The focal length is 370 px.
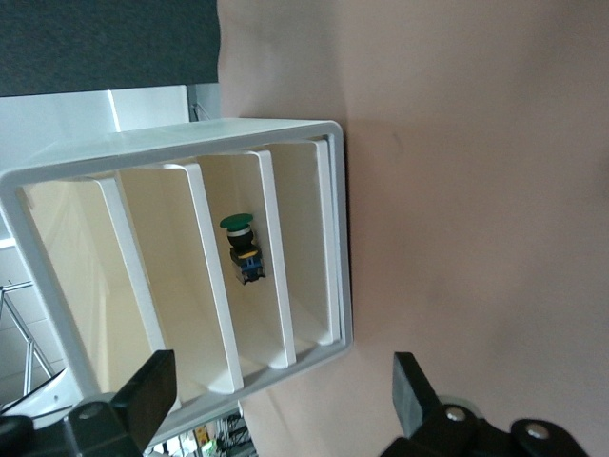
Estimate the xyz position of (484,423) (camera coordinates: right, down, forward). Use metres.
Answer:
(0.051, 0.055, 0.106)

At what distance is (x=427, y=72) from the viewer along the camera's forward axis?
0.267m

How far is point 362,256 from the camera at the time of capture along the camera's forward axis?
0.404 metres

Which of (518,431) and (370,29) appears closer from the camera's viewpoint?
(518,431)

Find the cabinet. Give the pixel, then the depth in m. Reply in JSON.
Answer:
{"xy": [333, 238], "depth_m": 0.415}

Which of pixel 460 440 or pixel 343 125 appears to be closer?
pixel 460 440

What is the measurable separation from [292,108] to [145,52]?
0.421 metres

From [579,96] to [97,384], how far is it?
41.3cm

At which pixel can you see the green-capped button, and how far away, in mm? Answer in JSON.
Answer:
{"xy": [240, 248], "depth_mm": 422}

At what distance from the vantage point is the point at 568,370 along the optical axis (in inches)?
8.81

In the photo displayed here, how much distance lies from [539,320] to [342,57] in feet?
0.916

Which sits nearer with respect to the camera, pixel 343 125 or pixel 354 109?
pixel 354 109

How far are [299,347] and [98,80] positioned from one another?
62.1 cm

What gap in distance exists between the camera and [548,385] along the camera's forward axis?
0.238 m

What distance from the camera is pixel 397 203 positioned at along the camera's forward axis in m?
0.331

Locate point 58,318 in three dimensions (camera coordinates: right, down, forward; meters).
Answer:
(-0.203, 0.070, 0.298)

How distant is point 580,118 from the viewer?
188mm

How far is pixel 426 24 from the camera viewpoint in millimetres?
258

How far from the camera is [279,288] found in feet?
1.257
